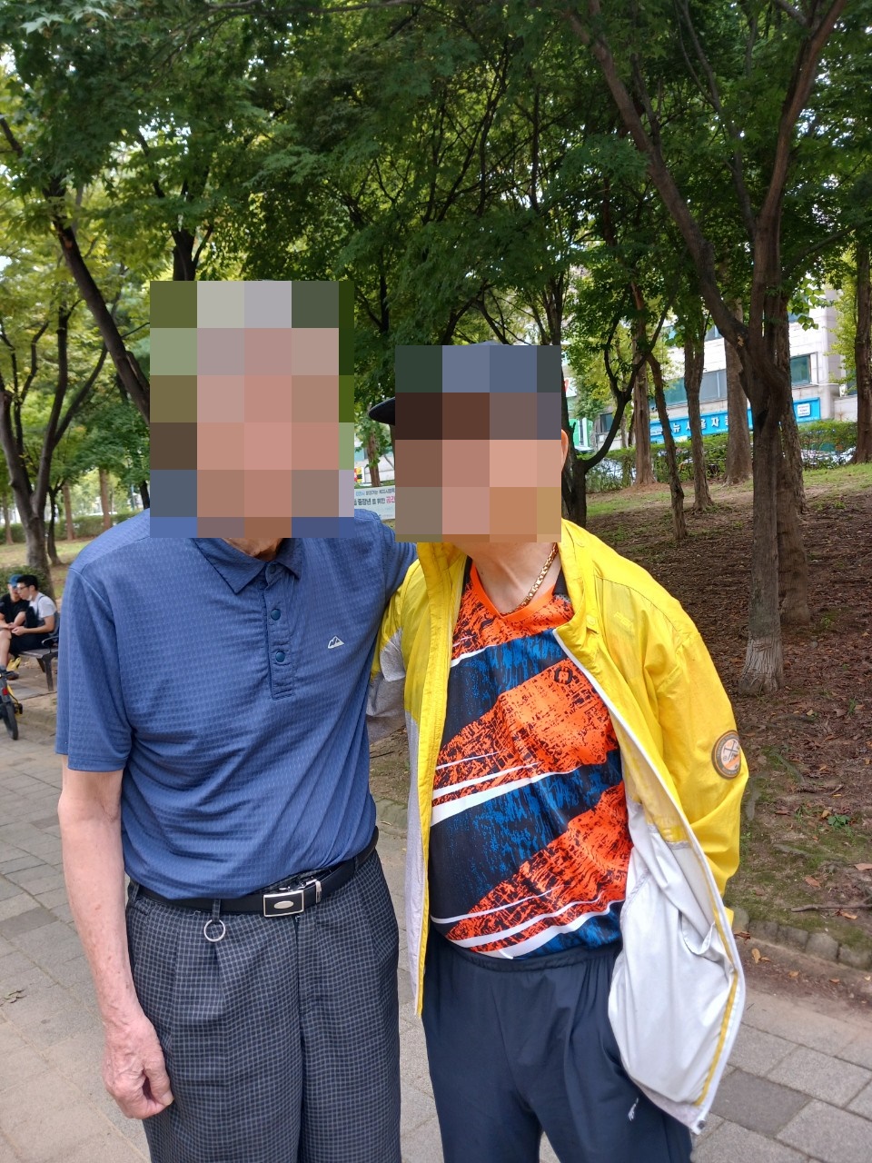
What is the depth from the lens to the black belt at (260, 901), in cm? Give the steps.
Edges: (141, 894), (377, 836)
Actual size across the line of sight ≈ 33.6 cm
Apparent size = √((377 − 141)² + (894 − 836)²) = 243 px
Focal length ≈ 910 px
Distance = focal length × actual size / apparent size = 910 × 33.6 / 243 = 125.8 cm
